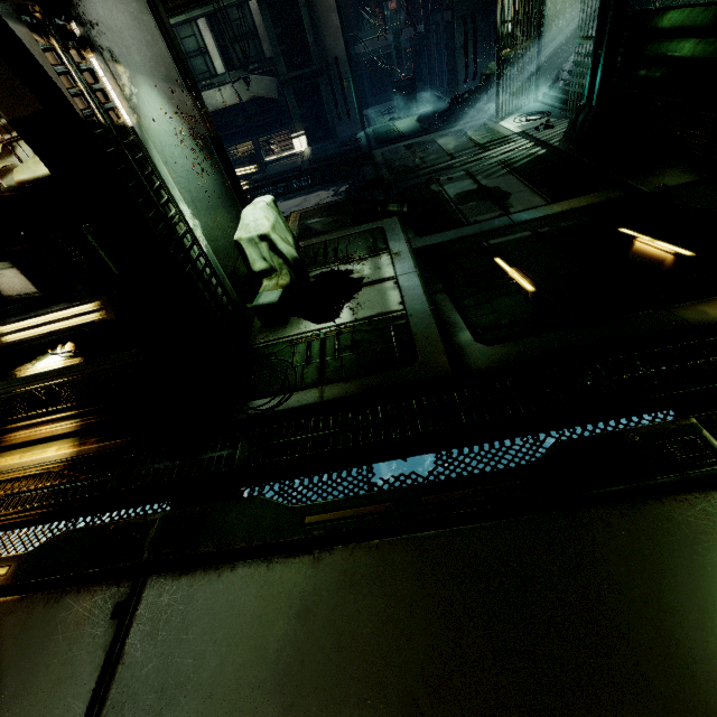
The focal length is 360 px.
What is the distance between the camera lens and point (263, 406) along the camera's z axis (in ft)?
10.6

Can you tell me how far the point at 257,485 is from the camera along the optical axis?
2717 mm

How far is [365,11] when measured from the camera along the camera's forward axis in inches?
565

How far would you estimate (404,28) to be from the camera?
14719 mm

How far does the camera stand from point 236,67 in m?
12.5

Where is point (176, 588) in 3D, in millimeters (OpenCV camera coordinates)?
(-1136, 1436, 2236)

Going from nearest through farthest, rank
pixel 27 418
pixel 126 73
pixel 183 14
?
1. pixel 126 73
2. pixel 27 418
3. pixel 183 14

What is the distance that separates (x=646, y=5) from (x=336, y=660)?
32.5 feet

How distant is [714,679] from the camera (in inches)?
57.2

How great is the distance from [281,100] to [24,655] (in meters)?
15.8

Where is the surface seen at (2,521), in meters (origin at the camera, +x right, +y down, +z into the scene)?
(-2.91, 1.33, 2.94)

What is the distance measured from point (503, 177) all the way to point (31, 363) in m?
8.20

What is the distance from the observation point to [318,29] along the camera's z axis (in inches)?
471

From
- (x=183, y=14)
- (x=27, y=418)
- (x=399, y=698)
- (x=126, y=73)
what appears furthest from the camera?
(x=183, y=14)

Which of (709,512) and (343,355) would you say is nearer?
(709,512)

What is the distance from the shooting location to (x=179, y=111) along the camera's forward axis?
3973 millimetres

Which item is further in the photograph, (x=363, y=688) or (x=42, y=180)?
(x=42, y=180)

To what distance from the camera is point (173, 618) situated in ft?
6.93

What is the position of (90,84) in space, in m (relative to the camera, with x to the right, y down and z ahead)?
(-1.99, -2.03, 2.65)

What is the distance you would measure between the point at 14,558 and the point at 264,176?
1258cm

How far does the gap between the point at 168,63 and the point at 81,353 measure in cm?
332

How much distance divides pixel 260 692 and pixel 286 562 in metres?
0.58

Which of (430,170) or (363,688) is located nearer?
(363,688)
